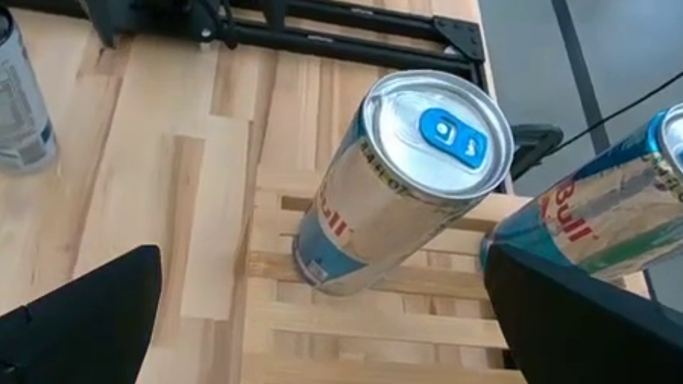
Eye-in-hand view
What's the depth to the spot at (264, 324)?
258 millimeters
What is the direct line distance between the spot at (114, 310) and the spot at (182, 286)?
355 millimeters
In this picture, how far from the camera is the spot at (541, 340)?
94 millimeters
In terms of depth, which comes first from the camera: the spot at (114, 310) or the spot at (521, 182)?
The spot at (114, 310)
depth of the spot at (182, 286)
415 millimeters
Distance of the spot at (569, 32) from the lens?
2093 millimeters
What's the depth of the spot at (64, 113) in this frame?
451 millimeters
